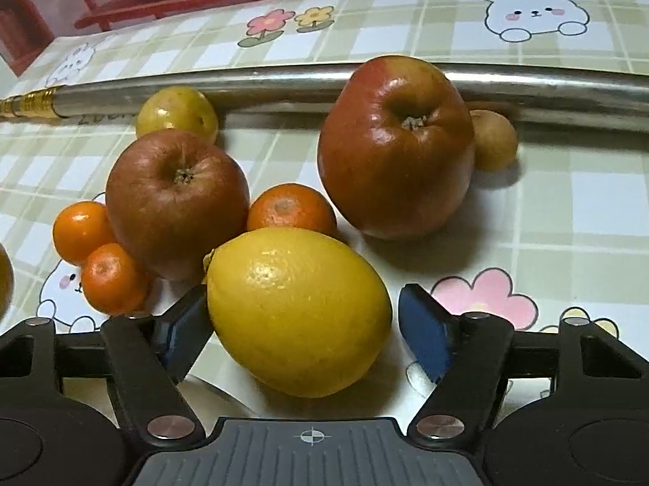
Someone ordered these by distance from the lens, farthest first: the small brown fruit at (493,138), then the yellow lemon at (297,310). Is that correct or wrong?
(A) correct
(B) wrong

A

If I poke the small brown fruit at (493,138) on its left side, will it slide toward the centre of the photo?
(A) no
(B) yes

A

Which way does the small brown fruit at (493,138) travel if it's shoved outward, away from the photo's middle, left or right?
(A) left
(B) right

B

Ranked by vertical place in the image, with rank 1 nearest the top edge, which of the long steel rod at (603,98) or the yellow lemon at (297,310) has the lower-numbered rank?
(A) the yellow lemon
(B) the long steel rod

B

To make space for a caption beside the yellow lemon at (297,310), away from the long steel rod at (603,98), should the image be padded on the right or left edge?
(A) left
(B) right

A

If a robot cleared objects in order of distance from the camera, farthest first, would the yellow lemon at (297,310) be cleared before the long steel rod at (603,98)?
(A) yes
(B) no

B

